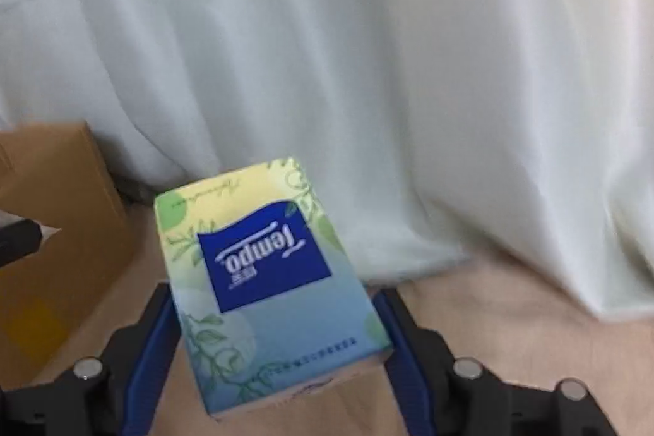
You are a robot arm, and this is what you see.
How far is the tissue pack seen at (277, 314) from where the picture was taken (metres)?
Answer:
0.096 m
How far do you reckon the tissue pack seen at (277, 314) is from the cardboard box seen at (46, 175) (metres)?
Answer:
0.292 m
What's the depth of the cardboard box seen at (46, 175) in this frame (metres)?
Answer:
0.301 m
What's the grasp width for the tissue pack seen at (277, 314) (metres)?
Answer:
0.049 m
